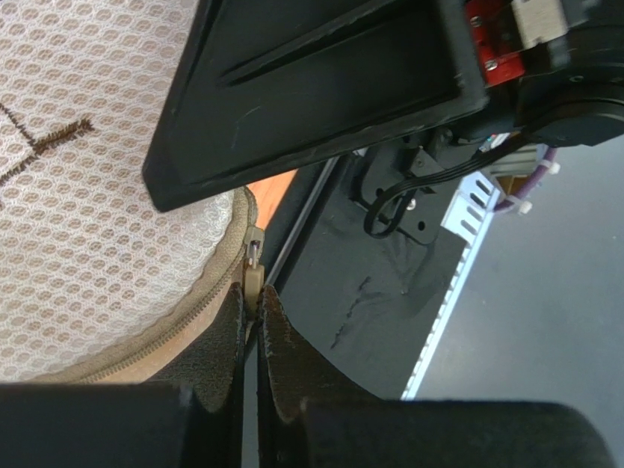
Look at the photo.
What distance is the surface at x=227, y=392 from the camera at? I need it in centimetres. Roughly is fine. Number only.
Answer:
7
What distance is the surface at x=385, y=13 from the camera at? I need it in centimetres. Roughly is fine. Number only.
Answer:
10
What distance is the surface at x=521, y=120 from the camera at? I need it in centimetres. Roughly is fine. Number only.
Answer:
26
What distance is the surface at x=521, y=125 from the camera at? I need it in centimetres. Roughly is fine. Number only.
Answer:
26
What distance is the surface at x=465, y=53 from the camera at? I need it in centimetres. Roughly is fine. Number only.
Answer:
9
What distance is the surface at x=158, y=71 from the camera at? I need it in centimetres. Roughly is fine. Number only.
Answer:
17
